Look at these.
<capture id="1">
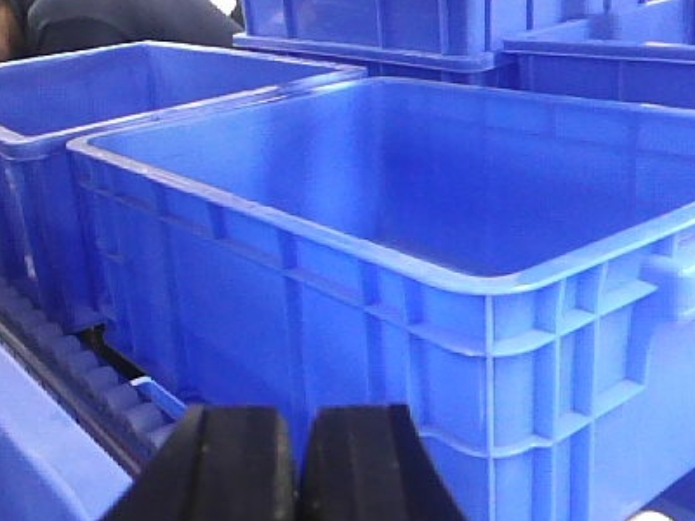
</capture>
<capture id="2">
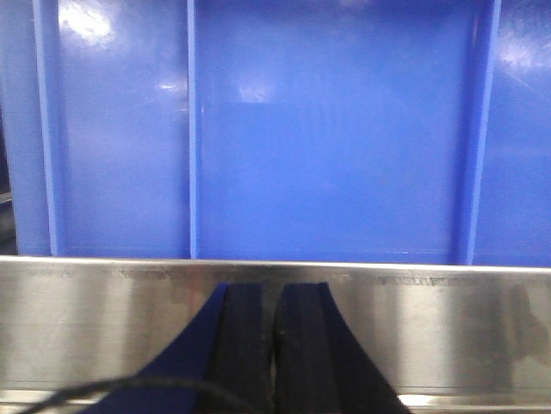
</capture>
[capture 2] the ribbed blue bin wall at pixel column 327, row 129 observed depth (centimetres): 20
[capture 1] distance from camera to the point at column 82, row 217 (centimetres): 64
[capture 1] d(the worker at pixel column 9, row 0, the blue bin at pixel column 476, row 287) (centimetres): 135
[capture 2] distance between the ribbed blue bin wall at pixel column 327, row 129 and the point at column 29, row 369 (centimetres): 18
